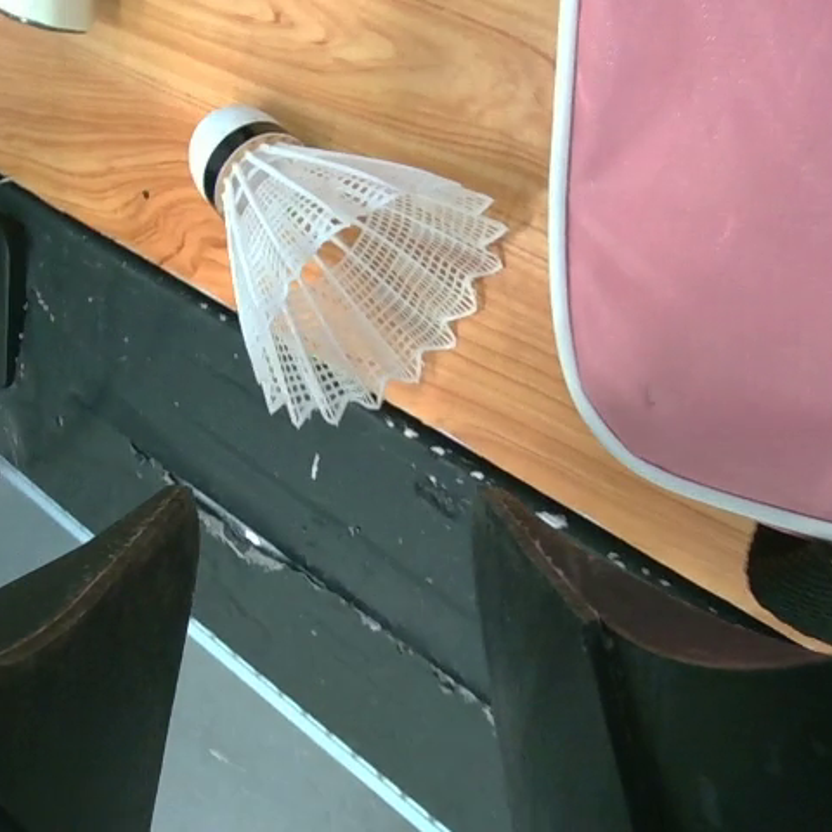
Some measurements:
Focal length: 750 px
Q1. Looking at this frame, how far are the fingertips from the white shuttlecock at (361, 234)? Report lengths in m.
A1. 0.062 metres.

